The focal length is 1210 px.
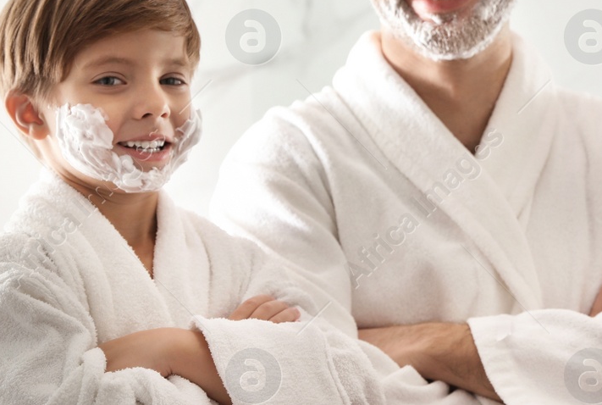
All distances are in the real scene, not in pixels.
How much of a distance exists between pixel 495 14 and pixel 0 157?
0.68 meters

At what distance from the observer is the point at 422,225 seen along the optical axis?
4.60 ft

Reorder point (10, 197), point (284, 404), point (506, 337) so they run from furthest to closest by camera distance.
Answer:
point (10, 197) > point (506, 337) > point (284, 404)

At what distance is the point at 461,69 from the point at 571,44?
0.32 metres

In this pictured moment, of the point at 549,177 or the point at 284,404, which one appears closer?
the point at 284,404

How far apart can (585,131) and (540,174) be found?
85 mm

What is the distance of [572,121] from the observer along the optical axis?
1494 millimetres

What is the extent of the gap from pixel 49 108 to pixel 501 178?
0.55 metres

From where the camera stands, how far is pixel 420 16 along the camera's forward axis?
4.67 ft

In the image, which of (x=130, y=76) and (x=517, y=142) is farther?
(x=517, y=142)

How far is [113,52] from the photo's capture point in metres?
1.15

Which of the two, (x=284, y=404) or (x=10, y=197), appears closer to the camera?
(x=284, y=404)

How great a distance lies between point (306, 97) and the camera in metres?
1.59

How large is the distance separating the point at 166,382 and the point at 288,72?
0.67 meters

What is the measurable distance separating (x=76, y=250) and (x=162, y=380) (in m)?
0.16

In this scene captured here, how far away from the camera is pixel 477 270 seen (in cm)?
137

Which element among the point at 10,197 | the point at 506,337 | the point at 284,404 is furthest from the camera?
the point at 10,197

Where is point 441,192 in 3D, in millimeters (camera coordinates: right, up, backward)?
(165, 11, -1410)

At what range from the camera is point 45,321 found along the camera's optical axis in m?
1.04

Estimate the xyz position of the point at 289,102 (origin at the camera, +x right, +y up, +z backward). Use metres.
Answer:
(-0.01, 0.13, -1.61)

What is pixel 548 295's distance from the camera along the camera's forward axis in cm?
138

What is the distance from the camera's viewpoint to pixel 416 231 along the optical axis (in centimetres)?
140

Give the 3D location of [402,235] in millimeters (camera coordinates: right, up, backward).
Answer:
(118, -38, -1396)
